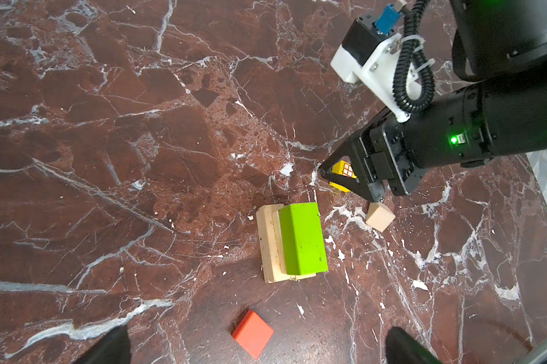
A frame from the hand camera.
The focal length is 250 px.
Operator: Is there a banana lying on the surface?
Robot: No, there is not.
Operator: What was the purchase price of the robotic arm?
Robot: The photo does not show what the robotic arm cost, so I cannot tell.
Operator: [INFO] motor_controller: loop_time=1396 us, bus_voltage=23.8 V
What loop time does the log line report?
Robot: The log line reports a loop time of 1396 us.
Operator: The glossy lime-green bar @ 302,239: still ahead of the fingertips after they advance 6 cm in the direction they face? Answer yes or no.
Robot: Yes
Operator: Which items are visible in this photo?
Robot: A robotic arm with a gripper, several coloured and plain blocks, and a marbled surface.
